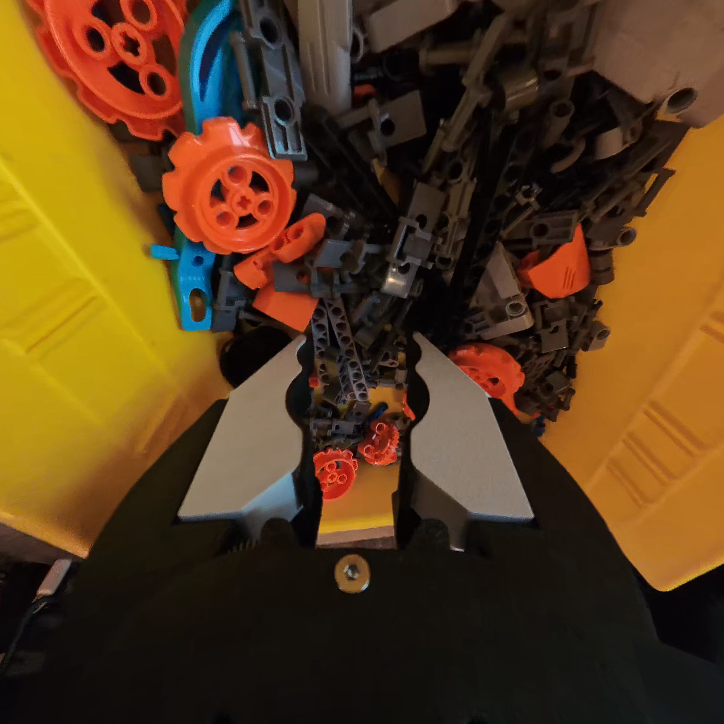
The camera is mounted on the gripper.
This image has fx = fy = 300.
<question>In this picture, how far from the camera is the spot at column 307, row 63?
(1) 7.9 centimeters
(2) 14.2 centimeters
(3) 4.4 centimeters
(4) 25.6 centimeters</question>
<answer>1</answer>
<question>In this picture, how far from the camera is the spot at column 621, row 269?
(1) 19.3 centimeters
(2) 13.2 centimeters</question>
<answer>2</answer>
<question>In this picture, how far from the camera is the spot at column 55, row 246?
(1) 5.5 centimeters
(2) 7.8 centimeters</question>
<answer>2</answer>
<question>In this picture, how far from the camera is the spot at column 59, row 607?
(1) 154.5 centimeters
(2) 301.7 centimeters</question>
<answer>1</answer>
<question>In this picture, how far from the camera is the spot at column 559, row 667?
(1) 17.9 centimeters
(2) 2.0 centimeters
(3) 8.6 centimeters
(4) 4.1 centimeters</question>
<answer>4</answer>
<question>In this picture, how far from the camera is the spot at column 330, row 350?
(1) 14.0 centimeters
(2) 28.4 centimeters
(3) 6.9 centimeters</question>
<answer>1</answer>
